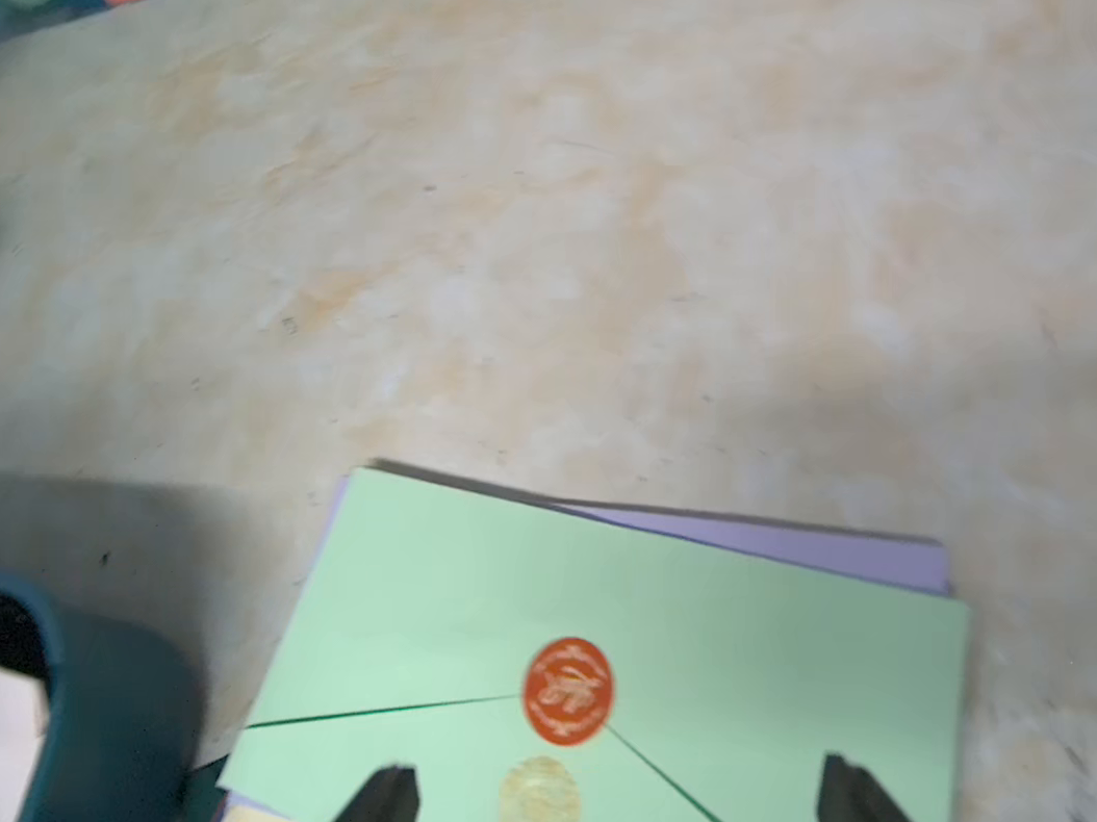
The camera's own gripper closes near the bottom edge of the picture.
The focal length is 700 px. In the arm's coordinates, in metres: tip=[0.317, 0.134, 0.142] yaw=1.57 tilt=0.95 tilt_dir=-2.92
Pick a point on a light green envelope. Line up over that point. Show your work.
Light green envelope: pixel (646, 588)
Spot straight below the gripper: (722, 790)
Gap right in the picture ≈ -0.021 m
Gap up in the picture ≈ 0.055 m
Picture right, in the arm's axes = (cos(yaw), sin(yaw)) = (cos(1.57), sin(1.57)) = (0.001, 1.000)
Picture up, in the arm's axes = (-sin(yaw), cos(yaw)) = (-1.000, 0.001)
Move = gap right · picture right + gap up · picture up = -0.021 · (0.001, 1.000) + 0.055 · (-1.000, 0.001) = (-0.055, -0.021) m
Goal = tip + move = (0.317, 0.134) + (-0.055, -0.021) = (0.262, 0.113) m
Distance to move = √((-0.055)² + (-0.021)²) = 0.059 m
Lined up before moving (within 0.02 m)? 0.059 ≥ 0.02, so no
